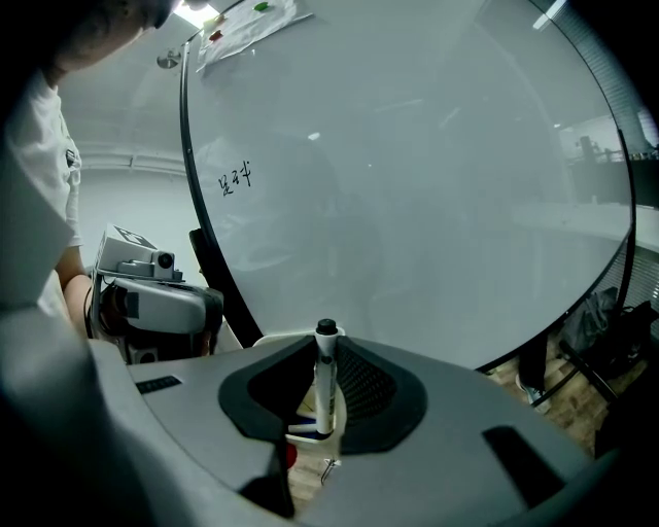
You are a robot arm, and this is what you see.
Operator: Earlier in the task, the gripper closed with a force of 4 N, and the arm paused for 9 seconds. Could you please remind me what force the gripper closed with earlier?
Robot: The gripper closed with a force of 4 N.
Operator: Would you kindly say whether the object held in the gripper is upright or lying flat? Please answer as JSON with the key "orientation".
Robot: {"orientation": "upright"}
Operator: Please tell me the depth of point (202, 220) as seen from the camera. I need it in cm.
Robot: 16.5
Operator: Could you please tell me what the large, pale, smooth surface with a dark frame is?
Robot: It is a whiteboard.
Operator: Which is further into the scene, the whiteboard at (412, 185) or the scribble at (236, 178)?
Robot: scribble
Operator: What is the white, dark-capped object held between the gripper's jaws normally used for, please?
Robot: Writing or drawing
